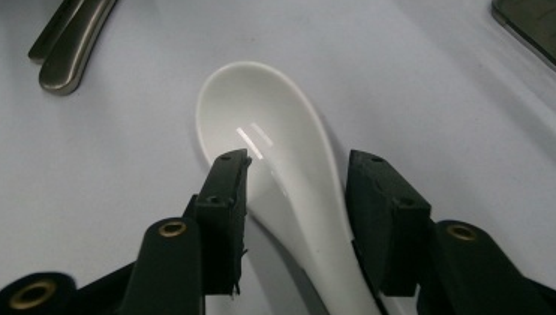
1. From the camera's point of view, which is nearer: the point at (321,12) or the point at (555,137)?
the point at (555,137)
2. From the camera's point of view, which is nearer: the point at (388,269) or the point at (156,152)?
the point at (388,269)
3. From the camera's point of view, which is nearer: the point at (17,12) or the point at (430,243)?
the point at (430,243)
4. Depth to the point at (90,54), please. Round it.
15 cm
